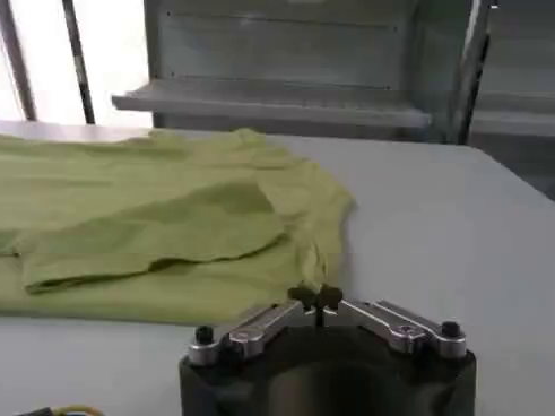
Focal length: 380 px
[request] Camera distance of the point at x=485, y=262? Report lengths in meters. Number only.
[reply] 0.249
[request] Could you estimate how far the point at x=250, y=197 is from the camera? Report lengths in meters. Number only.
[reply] 0.312
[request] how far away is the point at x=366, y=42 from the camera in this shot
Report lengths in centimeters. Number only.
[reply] 131.0
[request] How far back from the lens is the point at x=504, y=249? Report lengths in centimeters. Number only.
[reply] 26.6
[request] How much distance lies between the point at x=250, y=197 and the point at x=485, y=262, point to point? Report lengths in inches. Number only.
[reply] 7.3
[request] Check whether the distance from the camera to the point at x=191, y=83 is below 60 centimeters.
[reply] no
